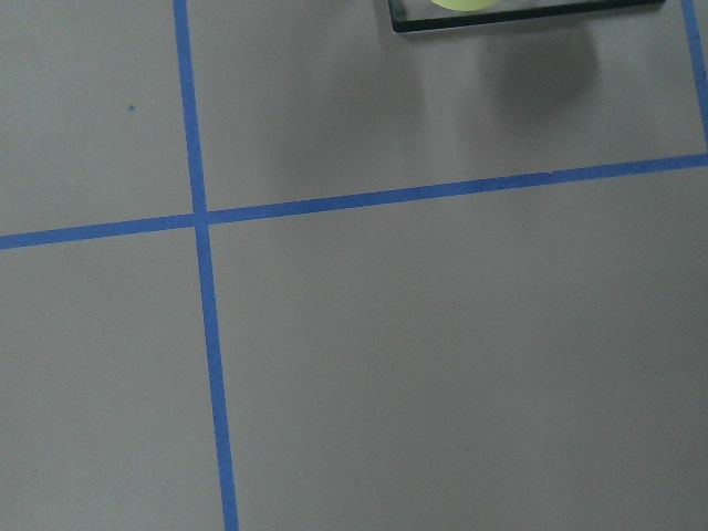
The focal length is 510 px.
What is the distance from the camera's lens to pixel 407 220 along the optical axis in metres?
0.391

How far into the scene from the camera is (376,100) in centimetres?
39.7

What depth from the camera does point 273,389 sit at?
0.379 meters

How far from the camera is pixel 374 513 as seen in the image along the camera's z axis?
0.375m

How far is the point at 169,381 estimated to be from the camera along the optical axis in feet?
1.239

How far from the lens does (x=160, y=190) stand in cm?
38.7

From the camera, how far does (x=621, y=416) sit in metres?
0.386

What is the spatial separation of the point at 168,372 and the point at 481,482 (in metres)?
0.245

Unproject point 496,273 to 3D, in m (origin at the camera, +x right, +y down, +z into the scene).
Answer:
(0.108, 0.005, 0.390)

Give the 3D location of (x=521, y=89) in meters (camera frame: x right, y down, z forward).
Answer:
(0.131, -0.140, 0.401)

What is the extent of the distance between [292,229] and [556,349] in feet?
0.718

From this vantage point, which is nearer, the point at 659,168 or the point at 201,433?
the point at 201,433

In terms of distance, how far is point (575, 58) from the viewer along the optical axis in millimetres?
404

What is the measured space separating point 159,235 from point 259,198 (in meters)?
0.079

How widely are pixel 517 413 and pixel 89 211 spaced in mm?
354

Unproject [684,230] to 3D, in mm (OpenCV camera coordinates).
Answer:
(256, -29, 397)

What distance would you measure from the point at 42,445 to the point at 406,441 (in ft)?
0.870

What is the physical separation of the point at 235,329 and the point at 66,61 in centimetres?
24.3

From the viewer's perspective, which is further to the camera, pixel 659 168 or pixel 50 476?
pixel 659 168

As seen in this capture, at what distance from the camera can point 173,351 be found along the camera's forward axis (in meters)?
0.379

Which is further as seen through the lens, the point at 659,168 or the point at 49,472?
the point at 659,168
